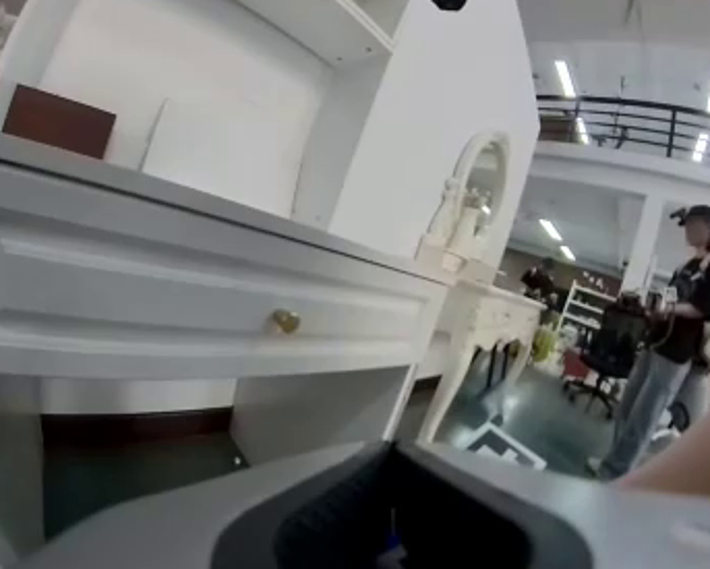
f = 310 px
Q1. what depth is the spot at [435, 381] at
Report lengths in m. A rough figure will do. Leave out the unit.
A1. 1.9

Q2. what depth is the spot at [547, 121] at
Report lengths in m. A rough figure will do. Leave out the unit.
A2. 4.0

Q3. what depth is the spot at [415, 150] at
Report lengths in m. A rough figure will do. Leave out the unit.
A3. 1.2

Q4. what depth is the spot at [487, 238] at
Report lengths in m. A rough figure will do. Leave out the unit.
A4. 1.8

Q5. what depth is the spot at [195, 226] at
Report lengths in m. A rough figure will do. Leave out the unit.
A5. 0.2

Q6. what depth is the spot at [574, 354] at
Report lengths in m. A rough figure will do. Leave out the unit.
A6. 3.4

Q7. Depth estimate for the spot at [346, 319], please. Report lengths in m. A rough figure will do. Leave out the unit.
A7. 0.4

